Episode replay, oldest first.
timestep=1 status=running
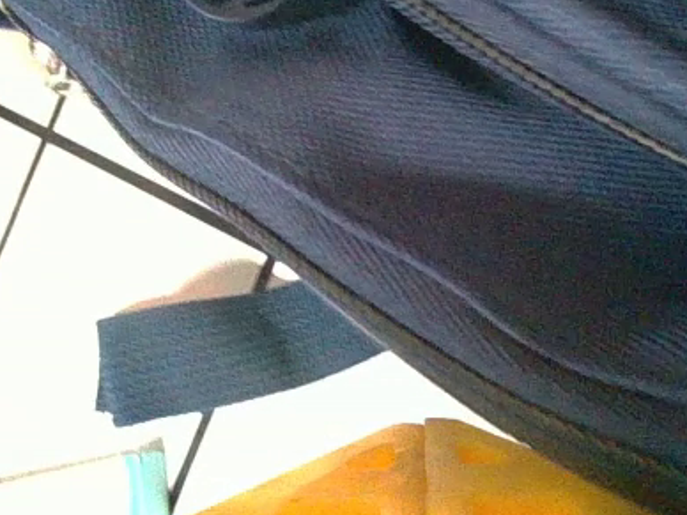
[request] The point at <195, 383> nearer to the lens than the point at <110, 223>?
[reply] Yes
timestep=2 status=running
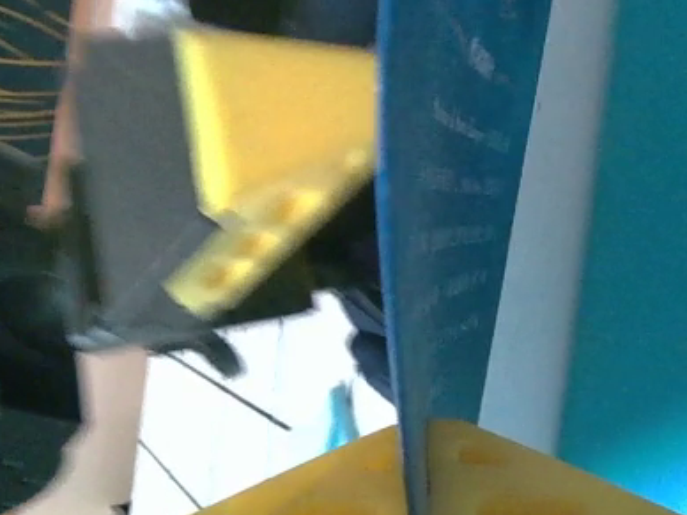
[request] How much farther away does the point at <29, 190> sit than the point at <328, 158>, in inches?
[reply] Approximately 4.1 in
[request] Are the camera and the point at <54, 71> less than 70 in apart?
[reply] Yes
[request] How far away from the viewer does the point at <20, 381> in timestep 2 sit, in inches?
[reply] Approximately 10.0 in
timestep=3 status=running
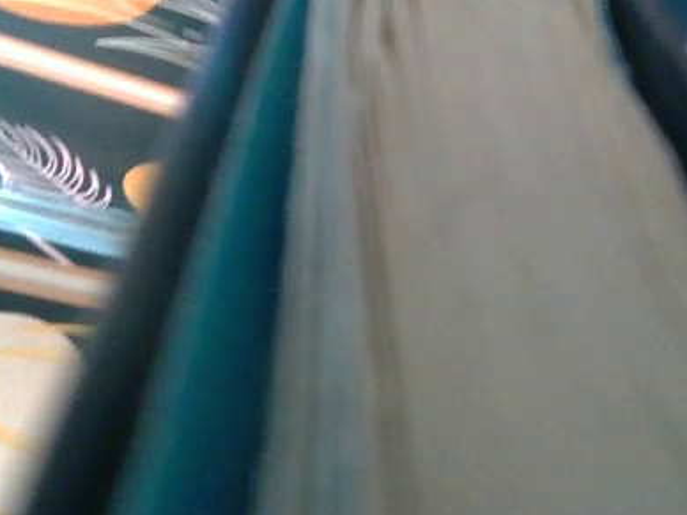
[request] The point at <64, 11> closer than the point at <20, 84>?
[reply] Yes
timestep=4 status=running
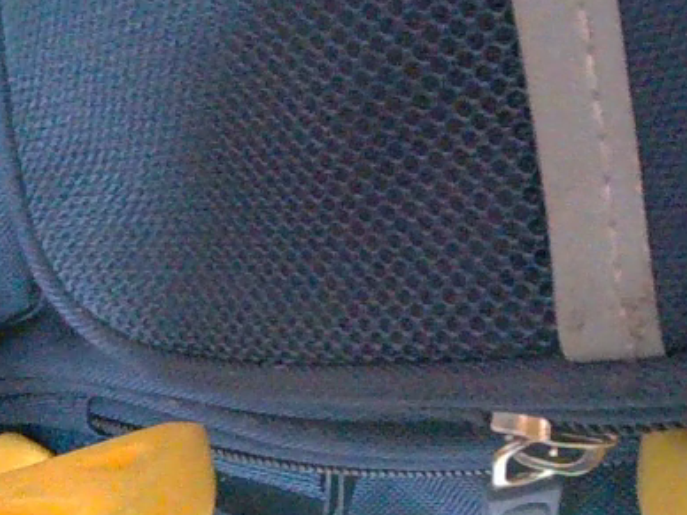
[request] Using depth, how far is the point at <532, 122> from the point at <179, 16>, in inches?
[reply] Approximately 1.8 in
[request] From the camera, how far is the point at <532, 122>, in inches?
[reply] Approximately 2.8 in
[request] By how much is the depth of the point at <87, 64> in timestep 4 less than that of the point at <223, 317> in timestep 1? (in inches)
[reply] 2.7 in
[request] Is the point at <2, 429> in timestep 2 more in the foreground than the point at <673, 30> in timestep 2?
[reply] No
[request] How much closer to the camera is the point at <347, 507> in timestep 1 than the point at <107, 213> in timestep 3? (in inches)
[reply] 30.6 in
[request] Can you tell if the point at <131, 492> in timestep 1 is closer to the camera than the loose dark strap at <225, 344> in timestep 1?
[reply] No
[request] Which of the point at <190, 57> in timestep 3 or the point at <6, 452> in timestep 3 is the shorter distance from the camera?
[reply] The point at <190, 57> in timestep 3
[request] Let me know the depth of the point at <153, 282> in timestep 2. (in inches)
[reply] Approximately 5.3 in
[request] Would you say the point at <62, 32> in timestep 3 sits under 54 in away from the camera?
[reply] Yes
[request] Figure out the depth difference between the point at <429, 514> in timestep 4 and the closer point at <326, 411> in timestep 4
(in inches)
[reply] Approximately 1.0 in
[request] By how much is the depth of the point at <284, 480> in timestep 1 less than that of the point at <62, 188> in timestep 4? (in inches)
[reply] 1.0 in
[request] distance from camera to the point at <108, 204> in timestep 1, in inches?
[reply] Approximately 8.2 in
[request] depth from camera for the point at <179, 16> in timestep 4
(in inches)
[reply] Approximately 3.4 in
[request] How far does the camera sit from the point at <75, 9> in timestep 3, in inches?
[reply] Approximately 22.1 in
